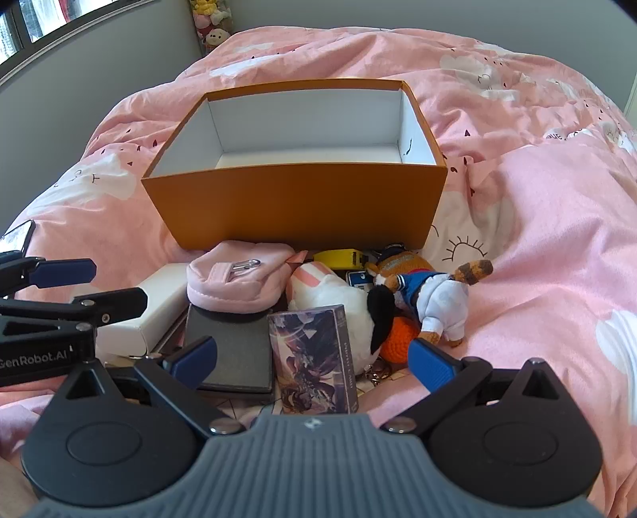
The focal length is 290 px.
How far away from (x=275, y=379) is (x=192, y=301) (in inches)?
3.63

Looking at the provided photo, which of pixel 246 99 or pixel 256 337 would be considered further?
pixel 246 99

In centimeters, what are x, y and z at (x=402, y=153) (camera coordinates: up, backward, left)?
(16.9, -40.1, -13.1)

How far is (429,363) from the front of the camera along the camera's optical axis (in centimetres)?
10.6

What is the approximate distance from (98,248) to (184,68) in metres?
1.94

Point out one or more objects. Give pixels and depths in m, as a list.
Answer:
- dark box (231, 351): 0.216 m

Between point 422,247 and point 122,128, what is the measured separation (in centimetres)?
61.3

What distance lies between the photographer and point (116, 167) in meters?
0.38

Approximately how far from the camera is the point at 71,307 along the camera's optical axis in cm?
10.3

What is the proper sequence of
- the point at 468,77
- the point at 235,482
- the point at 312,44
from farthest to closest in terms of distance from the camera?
the point at 312,44
the point at 468,77
the point at 235,482

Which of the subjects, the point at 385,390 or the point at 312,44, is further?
the point at 312,44

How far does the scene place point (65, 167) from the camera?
97.9cm

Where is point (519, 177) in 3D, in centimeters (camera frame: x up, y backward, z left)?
(10.3, -26.9, -23.6)

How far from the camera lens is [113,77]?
105.9 cm

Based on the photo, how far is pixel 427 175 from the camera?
239 mm

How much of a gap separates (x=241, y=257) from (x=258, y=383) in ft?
0.43

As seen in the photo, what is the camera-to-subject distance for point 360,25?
4.763 ft

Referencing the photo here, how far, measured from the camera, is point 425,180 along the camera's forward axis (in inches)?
9.57
